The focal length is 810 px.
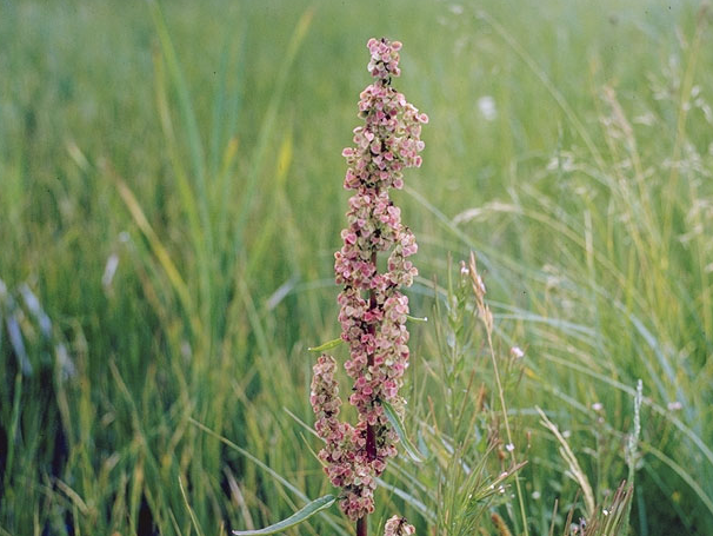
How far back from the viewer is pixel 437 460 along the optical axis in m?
1.13

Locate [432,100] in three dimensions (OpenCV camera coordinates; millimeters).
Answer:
(283, -622, 3027)

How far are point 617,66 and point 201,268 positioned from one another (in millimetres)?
2087

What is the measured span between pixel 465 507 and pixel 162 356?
103 cm

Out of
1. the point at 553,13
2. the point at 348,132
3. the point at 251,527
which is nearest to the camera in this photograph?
the point at 251,527

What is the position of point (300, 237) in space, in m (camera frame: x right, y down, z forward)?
(-0.15, -0.08, 2.12)

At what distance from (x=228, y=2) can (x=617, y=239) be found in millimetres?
5347

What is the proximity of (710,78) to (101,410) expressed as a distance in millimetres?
2013

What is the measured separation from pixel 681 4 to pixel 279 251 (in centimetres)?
290

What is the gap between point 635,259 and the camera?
1724 millimetres

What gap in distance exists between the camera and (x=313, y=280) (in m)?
1.87

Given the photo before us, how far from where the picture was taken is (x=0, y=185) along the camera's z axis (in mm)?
2354

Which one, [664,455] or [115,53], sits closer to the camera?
[664,455]

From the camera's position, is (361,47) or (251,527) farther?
(361,47)

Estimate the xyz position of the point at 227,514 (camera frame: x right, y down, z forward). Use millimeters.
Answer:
(-213, 406, 1337)

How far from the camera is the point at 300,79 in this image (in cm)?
415

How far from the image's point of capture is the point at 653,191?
198 centimetres

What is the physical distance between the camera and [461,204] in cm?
232

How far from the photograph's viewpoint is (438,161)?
2610 mm

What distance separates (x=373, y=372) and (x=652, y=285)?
93 cm

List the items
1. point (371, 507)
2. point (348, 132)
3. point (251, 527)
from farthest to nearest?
point (348, 132)
point (251, 527)
point (371, 507)

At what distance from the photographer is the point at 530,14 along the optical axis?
14.8 ft

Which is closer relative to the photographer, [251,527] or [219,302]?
[251,527]
